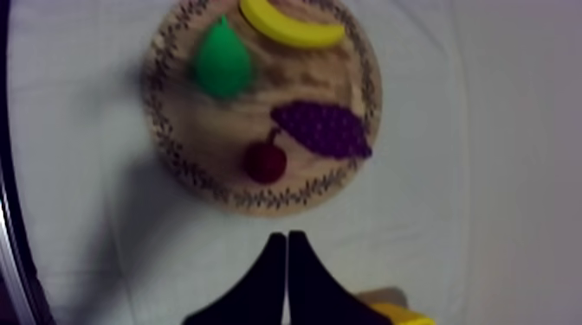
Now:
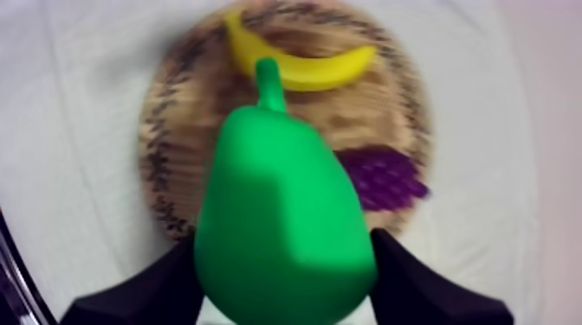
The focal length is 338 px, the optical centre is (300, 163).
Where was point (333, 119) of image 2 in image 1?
[303, 76]
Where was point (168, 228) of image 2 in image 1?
[150, 122]
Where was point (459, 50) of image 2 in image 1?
[416, 55]
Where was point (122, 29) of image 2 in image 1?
out of view
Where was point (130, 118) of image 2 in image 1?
[150, 29]
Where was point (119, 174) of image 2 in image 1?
[124, 69]
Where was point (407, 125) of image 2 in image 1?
[362, 98]
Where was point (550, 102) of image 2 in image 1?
[490, 117]
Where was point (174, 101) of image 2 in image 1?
[186, 26]
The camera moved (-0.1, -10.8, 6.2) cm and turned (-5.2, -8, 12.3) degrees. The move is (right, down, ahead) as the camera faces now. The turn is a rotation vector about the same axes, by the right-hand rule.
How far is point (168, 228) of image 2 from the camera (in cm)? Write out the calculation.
Match in image 1: (150, 122)
Lens distortion: too large to triangulate
Estimated depth ≈ 29.6 cm
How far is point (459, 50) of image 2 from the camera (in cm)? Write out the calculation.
Match in image 1: (416, 55)
Lens distortion: too large to triangulate
Estimated depth ≈ 36.9 cm
